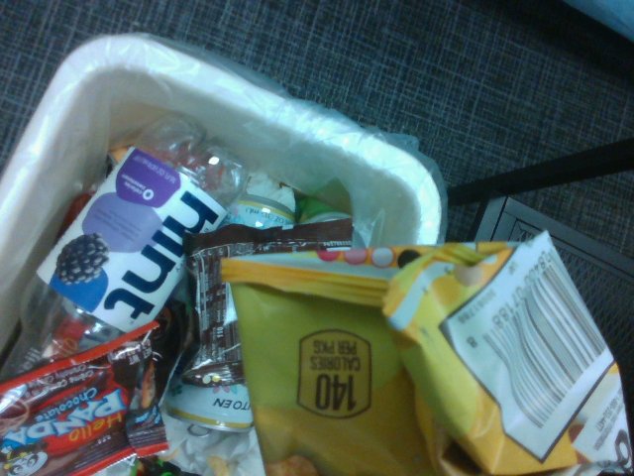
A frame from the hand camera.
Input: Is the lined bin at (248, 91) at less than 5 inches from the camera?
(A) No
(B) Yes
Output: A
Input: What is the Euclidean distance between the spot at (336, 132) and the lined bin at (248, 91)?
(A) 4.5 inches
(B) 2.1 inches
(C) 1.0 inches
(D) 9.6 inches
Output: B
Input: What's the distance to the spot at (286, 114) from the camera position?
(A) 53.0 inches
(B) 105.7 inches
(C) 26.6 inches
(D) 13.3 inches
Output: D
